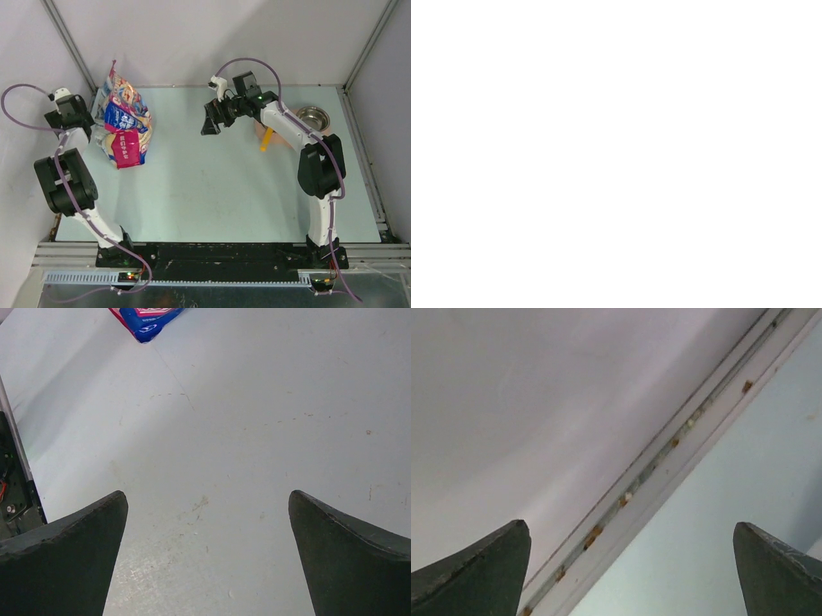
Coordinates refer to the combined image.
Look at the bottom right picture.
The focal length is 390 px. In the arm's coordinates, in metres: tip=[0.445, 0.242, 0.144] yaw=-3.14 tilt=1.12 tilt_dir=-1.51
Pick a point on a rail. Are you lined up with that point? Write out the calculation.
Rail: at (654, 468)
Spot straight below the gripper: (653, 552)
Gap right in the picture ≈ -0.001 m
Gap up in the picture ≈ 0.073 m
Picture right, in the arm's axes = (cos(yaw), sin(yaw)) = (cos(-3.14), sin(-3.14)) = (-1.000, -0.002)
Picture up, in the arm's axes = (-sin(yaw), cos(yaw)) = (0.002, -1.000)
Move = gap right × picture right + gap up × picture up = -0.001 × (-1.000, -0.002) + 0.073 × (0.002, -1.000) = (0.001, -0.073) m
Goal = tip + move = (0.445, 0.242) + (0.001, -0.073) = (0.446, 0.169) m
Length of the move = √(0.001² + (-0.073)²) = 0.073 m
Lined up (within 0.02 m)? 0.073 ≥ 0.02, so no
